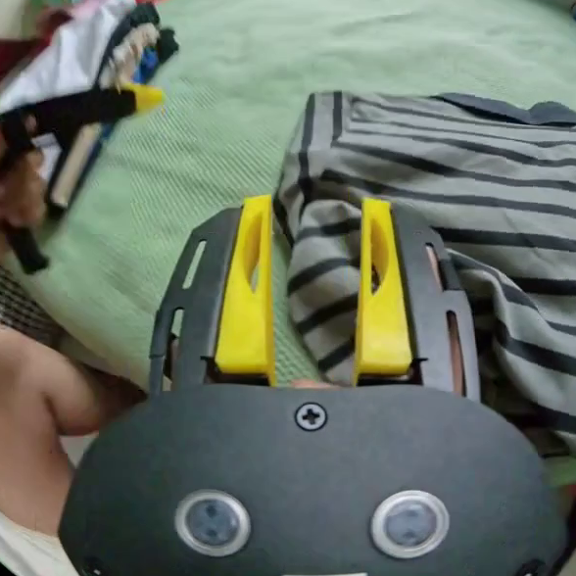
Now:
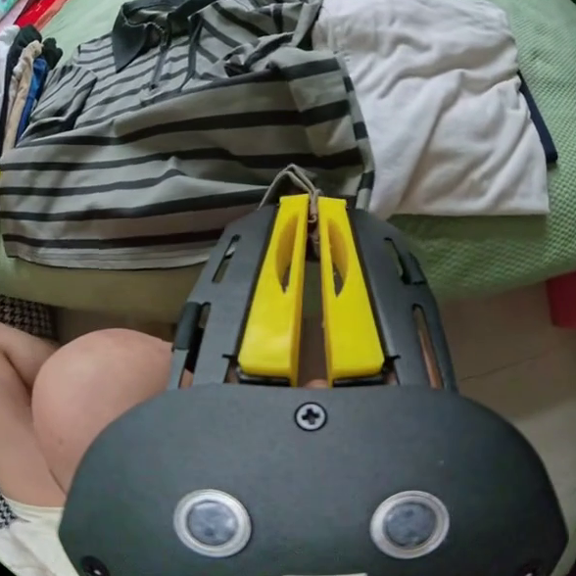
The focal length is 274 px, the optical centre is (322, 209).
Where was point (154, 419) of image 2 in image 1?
on the gripper
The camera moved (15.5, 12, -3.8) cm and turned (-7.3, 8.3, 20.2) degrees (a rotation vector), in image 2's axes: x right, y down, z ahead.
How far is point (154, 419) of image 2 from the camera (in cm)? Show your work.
In image 1: it moves with the camera, so can't triangulate
Depth by eye ≈ 4.0 cm
